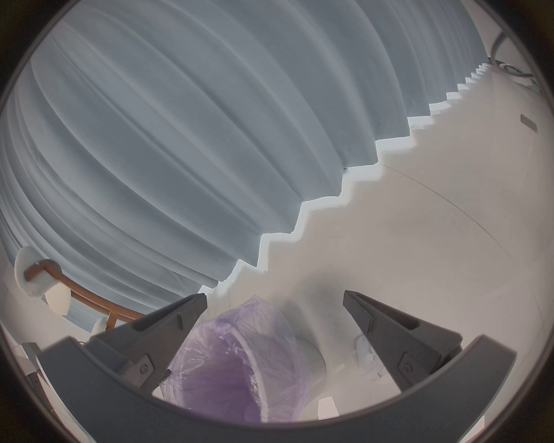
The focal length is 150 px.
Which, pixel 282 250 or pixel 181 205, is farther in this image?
pixel 282 250

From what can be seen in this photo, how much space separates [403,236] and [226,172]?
469mm

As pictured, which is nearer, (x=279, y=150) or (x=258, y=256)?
(x=279, y=150)

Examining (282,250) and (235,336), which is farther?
(282,250)

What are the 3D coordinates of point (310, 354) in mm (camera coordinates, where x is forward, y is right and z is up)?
(276, 81, -315)

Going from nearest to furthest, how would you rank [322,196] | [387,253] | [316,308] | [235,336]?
1. [235,336]
2. [387,253]
3. [316,308]
4. [322,196]

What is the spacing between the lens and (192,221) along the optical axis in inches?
15.14

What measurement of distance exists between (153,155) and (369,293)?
0.66 metres

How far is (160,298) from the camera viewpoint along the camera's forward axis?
1.945 feet

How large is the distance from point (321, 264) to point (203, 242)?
1.393 feet

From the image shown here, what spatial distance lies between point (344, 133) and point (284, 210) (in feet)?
1.00

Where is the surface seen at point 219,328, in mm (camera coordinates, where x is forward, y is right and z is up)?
(191, -88, -165)

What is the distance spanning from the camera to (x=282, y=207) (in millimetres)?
472

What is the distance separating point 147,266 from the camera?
49.2 cm

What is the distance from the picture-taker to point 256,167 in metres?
0.40

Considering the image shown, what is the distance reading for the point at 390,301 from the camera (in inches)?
9.64

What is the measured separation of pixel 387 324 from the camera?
50mm

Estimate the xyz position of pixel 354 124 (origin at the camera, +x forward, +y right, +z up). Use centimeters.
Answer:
(35.0, 22.4, 27.9)

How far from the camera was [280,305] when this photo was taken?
0.41 metres

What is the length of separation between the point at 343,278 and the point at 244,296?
363mm

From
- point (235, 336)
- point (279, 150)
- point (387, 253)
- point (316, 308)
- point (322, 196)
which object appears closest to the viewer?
point (235, 336)

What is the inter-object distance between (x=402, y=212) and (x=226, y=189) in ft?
1.63

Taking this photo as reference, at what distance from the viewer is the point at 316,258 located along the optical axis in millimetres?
424
